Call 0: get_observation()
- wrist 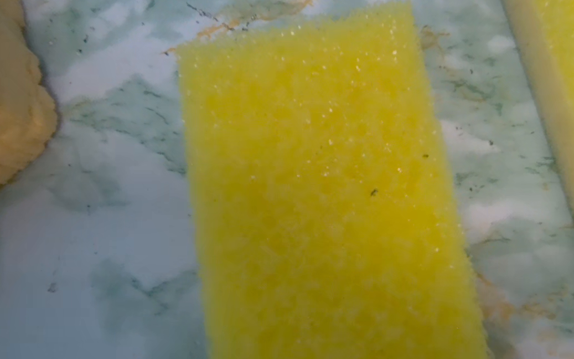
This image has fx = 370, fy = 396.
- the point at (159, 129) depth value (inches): 5
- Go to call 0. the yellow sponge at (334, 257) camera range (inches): 4
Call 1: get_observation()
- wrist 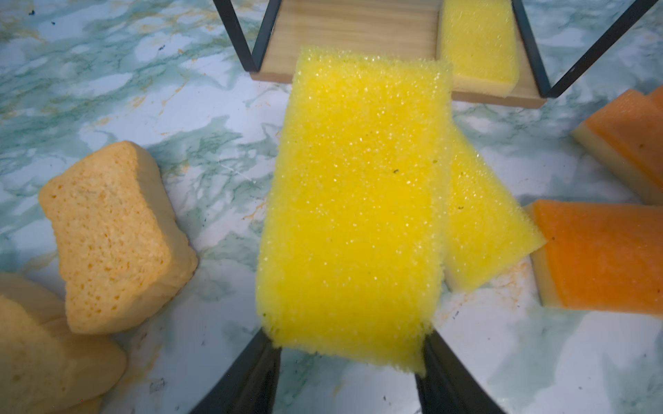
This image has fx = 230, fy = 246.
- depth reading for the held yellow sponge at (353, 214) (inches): 3
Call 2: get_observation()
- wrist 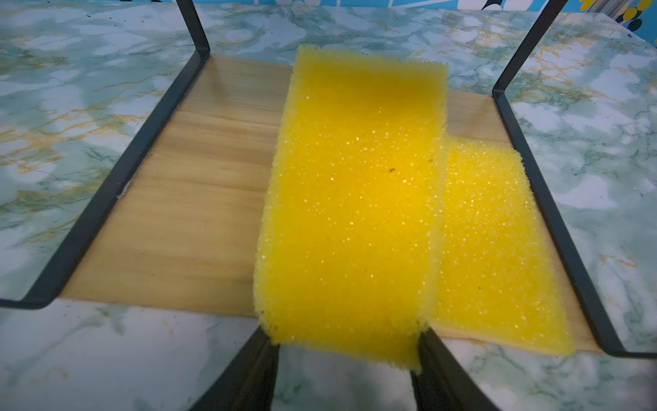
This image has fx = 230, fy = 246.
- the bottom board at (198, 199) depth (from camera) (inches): 6
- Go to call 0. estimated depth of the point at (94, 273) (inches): 5
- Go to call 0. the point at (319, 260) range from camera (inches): 4
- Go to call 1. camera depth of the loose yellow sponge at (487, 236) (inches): 6
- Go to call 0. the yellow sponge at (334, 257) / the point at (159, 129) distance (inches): 3
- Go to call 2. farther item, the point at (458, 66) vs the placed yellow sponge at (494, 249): point at (458, 66)
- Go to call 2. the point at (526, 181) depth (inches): 6
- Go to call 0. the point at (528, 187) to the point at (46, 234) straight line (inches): 6
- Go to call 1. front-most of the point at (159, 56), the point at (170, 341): point at (170, 341)
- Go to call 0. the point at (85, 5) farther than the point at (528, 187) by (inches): 2
